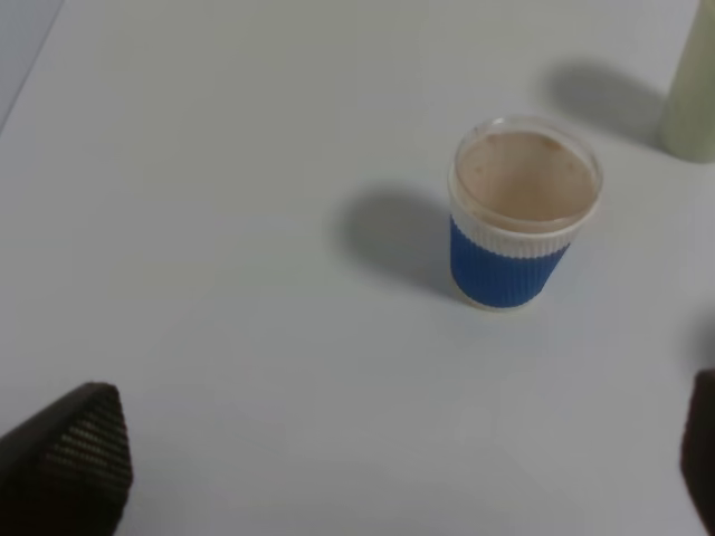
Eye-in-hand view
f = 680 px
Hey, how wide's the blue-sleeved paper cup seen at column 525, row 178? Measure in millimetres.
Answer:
About 70 millimetres.
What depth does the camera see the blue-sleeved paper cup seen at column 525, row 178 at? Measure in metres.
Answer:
About 0.362 metres from the camera.
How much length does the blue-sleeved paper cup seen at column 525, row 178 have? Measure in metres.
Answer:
About 0.104 metres, I think.
